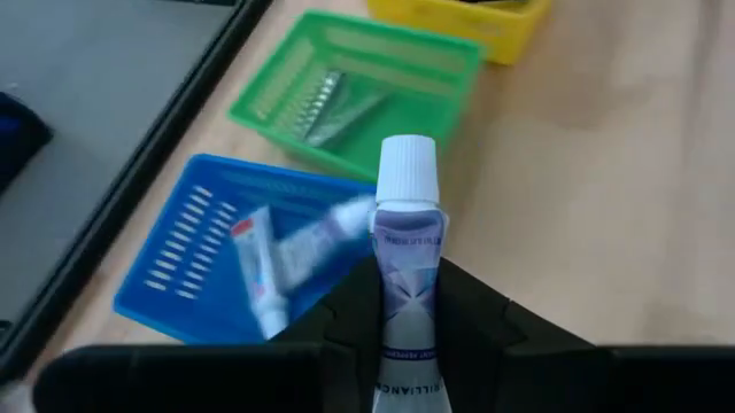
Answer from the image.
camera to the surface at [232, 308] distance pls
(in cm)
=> 26.2
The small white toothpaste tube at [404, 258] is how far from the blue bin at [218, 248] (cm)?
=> 23.2
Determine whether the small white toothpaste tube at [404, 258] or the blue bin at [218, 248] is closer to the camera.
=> small white toothpaste tube
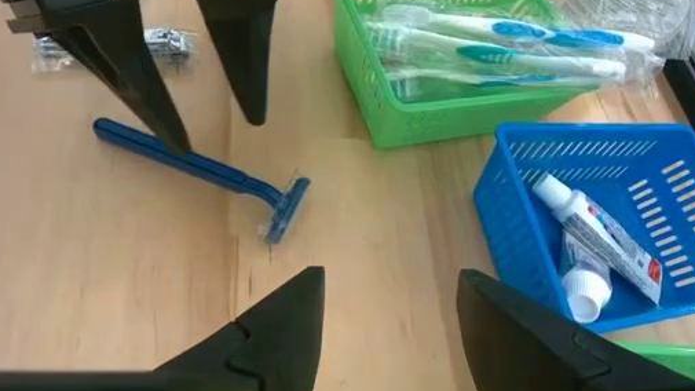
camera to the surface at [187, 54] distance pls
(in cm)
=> 27.3
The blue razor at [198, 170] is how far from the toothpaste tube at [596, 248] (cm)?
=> 23.9
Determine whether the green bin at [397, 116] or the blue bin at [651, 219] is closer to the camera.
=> green bin
